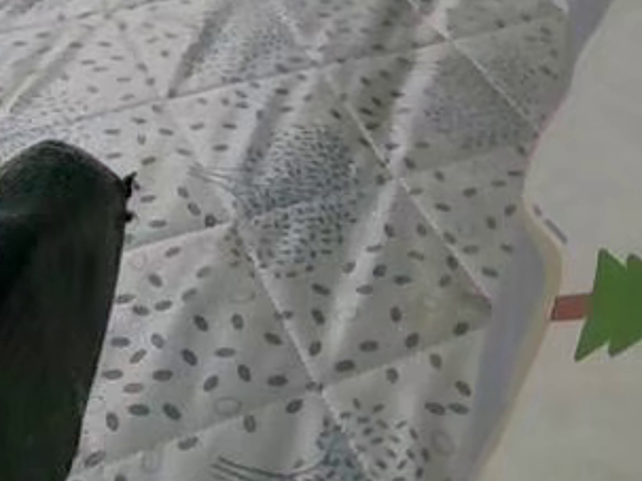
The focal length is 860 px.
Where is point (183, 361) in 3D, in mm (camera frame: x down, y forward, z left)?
(51, 383, 59)

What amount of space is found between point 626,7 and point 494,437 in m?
0.205

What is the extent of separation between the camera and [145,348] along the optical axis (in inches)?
15.18

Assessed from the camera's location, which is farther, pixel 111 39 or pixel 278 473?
pixel 111 39

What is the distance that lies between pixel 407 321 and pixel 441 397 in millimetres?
41

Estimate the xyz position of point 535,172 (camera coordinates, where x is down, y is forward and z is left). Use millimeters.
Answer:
(-29, 367, -91)

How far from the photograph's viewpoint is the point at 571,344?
0.909ft

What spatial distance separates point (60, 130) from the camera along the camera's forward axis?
18.57 inches

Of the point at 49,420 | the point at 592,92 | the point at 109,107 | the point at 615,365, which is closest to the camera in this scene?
the point at 49,420

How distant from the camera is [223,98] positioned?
1.632 ft

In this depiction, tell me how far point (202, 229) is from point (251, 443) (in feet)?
0.381

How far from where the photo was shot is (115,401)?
36.9cm

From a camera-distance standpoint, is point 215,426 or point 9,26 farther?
point 9,26

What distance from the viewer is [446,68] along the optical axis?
530mm

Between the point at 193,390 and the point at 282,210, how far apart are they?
0.109 m

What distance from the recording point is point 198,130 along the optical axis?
0.478 m

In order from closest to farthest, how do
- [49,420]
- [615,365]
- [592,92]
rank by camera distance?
[49,420], [615,365], [592,92]

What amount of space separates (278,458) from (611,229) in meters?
0.159

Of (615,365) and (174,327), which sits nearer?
(615,365)

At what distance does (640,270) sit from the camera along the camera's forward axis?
273 millimetres

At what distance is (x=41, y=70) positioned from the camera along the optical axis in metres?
0.504

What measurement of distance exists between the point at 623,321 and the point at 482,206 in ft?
0.637

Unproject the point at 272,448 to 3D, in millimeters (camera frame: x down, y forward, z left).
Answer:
(83, 360, 19)
